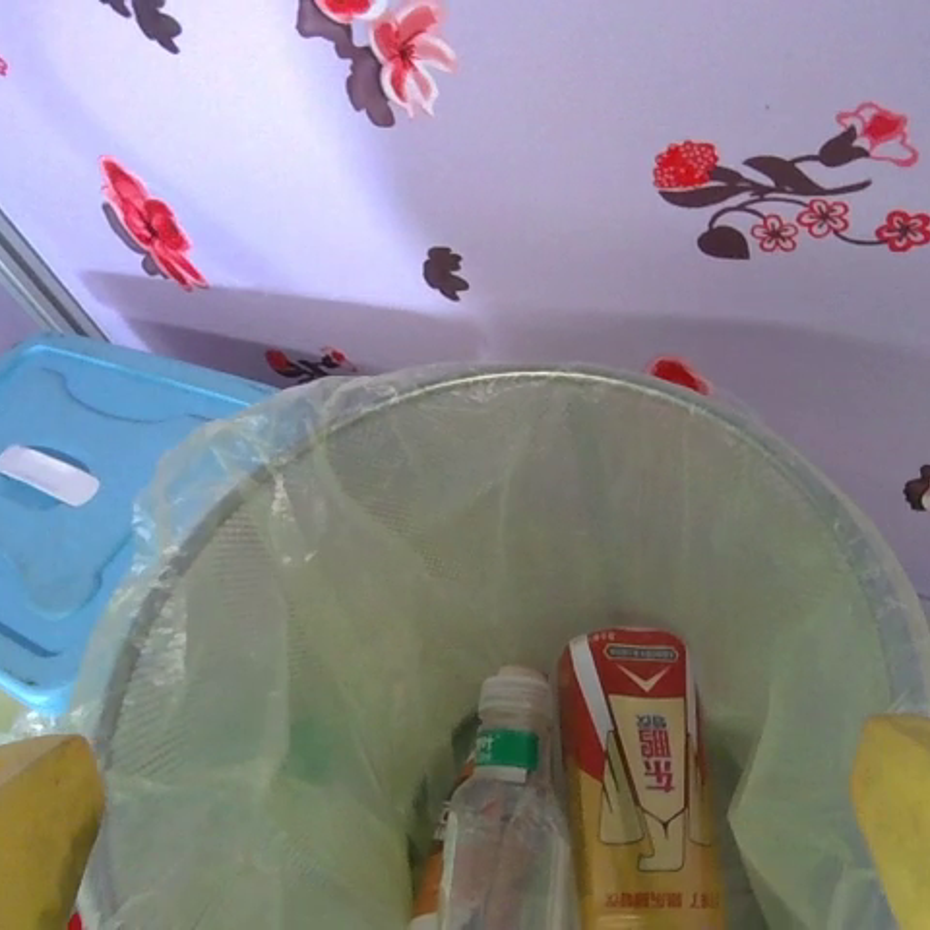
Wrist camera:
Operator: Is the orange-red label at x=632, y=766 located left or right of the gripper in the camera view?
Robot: right
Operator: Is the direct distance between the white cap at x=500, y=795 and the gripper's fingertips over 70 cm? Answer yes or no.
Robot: no
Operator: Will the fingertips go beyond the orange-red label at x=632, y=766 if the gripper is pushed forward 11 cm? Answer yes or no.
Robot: no
